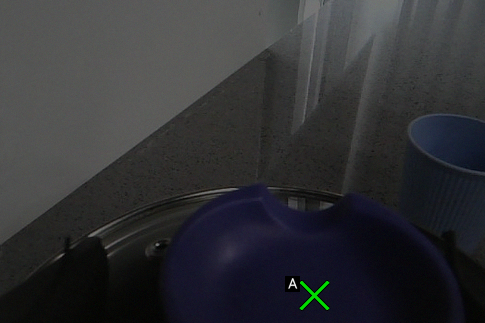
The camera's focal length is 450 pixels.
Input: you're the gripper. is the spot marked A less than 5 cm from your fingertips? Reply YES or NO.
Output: YES
